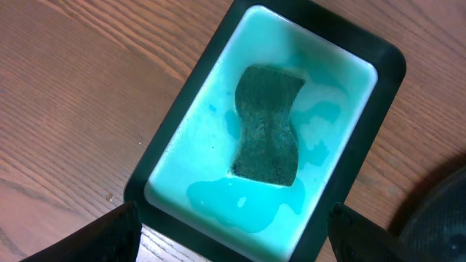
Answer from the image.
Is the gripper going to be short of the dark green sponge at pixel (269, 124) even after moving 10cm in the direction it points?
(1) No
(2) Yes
2

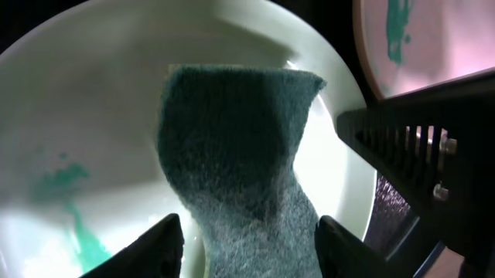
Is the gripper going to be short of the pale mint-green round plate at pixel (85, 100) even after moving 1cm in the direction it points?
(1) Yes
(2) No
1

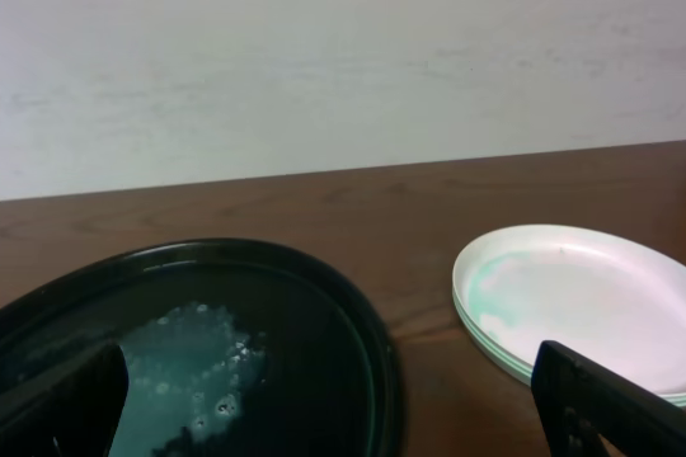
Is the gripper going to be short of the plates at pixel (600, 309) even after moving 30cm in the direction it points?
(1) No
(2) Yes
1

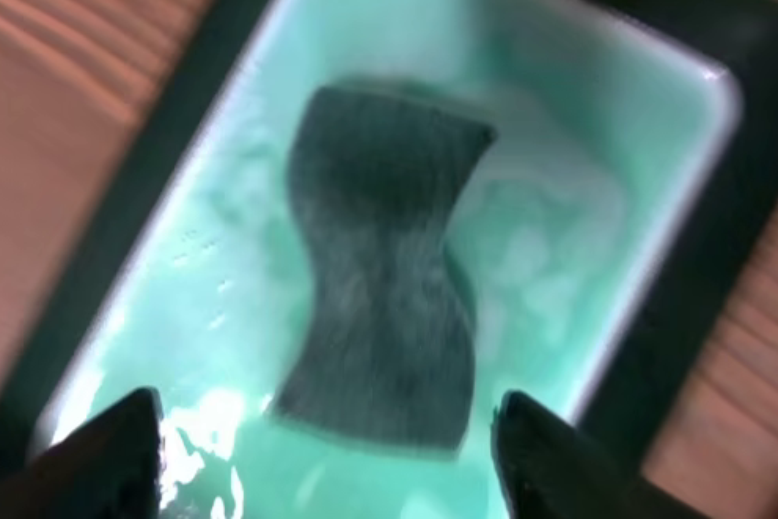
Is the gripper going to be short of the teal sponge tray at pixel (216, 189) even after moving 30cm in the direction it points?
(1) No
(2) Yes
1

